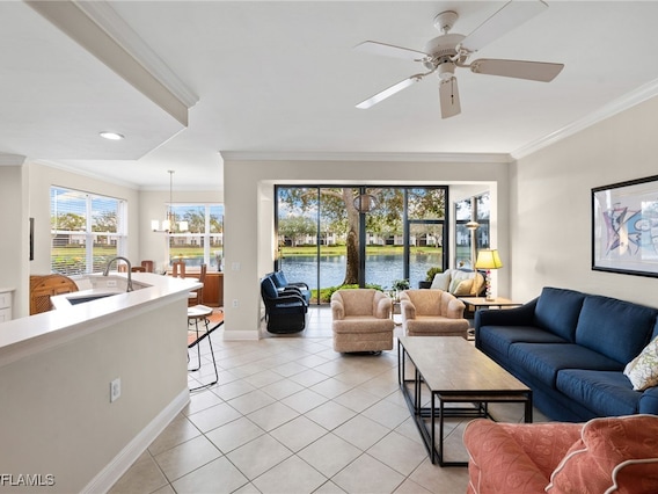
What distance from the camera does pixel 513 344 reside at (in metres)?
2.92

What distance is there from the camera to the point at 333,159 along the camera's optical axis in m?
4.89

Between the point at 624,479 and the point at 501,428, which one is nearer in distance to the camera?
the point at 624,479

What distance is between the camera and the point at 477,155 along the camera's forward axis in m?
4.79

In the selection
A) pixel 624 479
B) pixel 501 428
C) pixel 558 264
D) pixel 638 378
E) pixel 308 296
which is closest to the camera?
pixel 624 479

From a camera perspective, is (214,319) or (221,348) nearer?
(221,348)

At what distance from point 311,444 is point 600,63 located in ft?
11.5

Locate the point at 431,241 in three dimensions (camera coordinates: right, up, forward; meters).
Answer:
(2.20, 0.11, 6.67)

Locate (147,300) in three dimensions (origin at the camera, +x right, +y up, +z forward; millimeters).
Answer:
(-1228, -367, 2237)

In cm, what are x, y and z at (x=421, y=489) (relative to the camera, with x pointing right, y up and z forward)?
(54, -141, 182)

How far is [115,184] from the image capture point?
682 centimetres

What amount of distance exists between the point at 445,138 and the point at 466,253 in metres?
3.00

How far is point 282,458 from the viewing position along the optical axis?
213cm

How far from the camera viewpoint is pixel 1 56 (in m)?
1.80

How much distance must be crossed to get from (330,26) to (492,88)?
1.60 metres

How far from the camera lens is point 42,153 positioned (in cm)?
378

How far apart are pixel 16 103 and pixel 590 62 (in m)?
4.20

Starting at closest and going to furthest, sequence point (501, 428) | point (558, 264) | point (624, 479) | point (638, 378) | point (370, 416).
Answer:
point (624, 479) → point (501, 428) → point (638, 378) → point (370, 416) → point (558, 264)

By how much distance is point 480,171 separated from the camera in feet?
15.9

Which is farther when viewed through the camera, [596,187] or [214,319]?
[214,319]

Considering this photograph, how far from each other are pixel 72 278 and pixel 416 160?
19.8 ft

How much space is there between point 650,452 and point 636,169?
121 inches

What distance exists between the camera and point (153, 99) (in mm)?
2384
